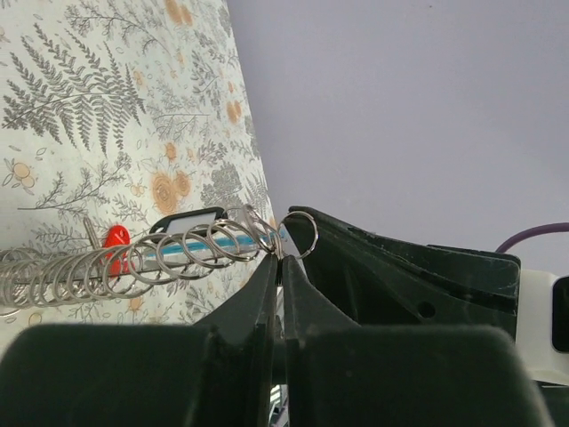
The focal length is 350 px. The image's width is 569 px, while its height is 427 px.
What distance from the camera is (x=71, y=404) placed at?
3.0cm

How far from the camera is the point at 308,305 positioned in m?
0.09

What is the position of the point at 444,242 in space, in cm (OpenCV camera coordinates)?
(33.8, 5.2, 73.4)

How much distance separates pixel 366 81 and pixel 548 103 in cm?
33.1

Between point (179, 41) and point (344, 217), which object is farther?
point (344, 217)

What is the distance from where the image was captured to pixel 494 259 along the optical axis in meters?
0.18

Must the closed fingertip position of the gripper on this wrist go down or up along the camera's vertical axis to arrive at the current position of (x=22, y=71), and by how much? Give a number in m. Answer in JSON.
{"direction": "up", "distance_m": 0.117}

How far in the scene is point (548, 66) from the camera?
2.006ft

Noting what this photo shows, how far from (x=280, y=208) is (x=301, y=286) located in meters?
0.69

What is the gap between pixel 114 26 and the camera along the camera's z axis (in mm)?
329

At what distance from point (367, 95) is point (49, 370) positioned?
75.4 centimetres

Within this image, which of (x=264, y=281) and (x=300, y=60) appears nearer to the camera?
(x=264, y=281)

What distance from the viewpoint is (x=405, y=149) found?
71.6cm

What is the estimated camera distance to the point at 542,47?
0.61 metres

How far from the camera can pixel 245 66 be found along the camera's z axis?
0.74 meters

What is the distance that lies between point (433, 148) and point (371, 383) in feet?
2.46

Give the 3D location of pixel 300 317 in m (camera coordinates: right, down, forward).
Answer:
(0.003, 0.024, 0.082)

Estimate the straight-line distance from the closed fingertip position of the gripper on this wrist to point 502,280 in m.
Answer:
0.12

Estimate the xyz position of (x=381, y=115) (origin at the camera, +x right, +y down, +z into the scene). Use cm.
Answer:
(19.7, -21.3, 71.3)

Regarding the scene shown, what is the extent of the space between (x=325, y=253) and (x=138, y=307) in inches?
7.93

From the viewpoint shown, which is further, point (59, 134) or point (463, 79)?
point (463, 79)

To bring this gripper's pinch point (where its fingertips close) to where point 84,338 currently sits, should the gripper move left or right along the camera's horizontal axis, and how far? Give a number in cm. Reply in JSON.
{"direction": "left", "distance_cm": 1.6}

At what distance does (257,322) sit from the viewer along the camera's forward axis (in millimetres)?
79

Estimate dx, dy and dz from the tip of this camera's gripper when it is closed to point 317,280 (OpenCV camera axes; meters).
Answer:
(0.021, 0.015, 0.039)

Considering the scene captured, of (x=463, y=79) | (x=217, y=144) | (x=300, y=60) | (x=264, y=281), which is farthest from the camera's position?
(x=300, y=60)

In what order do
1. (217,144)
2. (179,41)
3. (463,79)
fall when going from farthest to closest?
1. (463,79)
2. (217,144)
3. (179,41)

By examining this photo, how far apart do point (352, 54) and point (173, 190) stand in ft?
1.68
